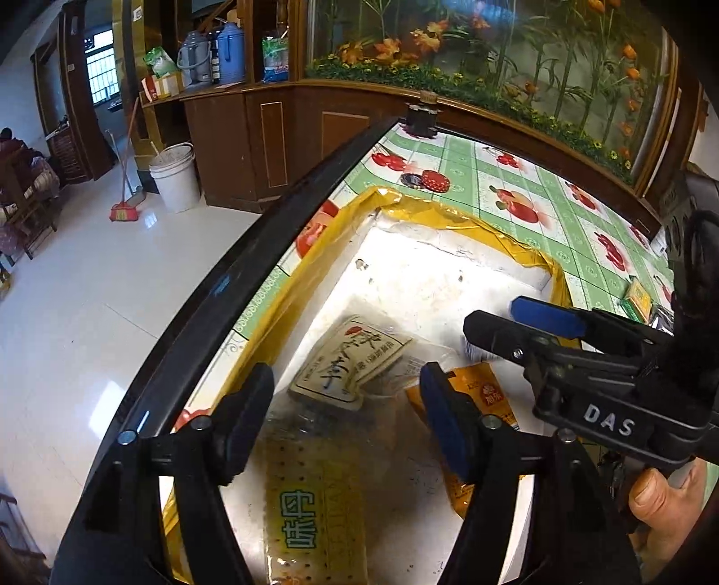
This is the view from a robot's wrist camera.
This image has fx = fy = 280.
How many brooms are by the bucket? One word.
One

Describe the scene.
A shallow box with yellow edges holds a few packaged snacks on a table with a green checked, fruit-patterned cover. Black gripper jaws reach in from the edges of the view. Behind the table are a shiny pale floor, wooden cabinets and a glass panel decorated with plants and orange fish or flowers.

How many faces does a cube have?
A cube has six faces.

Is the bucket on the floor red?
No, it's white.

Compare the depth of the spot at pixel (509, 358) and the orange snack pack located at (485, 396); which is closer to the camera? Tell me briefly.
The spot at pixel (509, 358).

